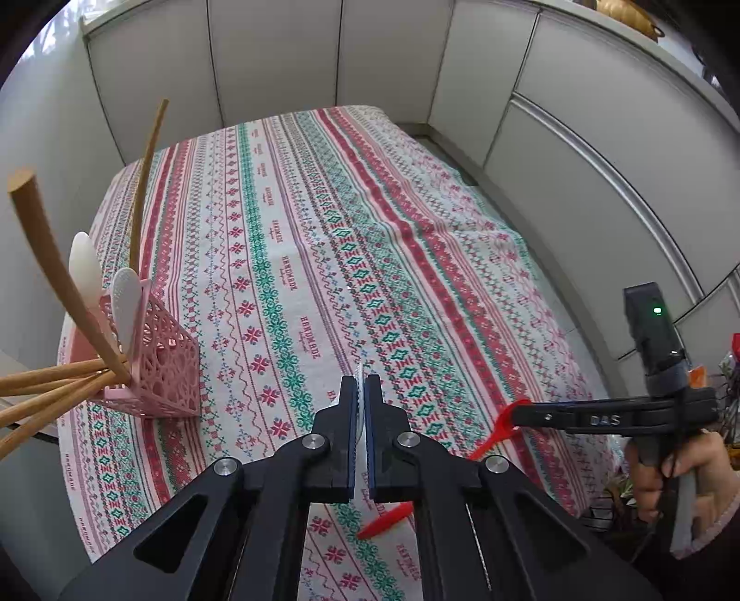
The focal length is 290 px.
Question: What's the distance from my viewpoint to pixel <403, 96>? Roughly is fine.
Answer: 0.87 m

Question: What's the distance from my viewpoint to pixel <278, 481>? Roughly is fine.
Answer: 0.06 m

Question: What's the distance from my viewpoint to pixel <568, 301>? Roughly is fine.
Answer: 0.67 m

Question: What's the distance from my viewpoint to pixel <254, 85>? Roughly is fine.
Answer: 0.65 m

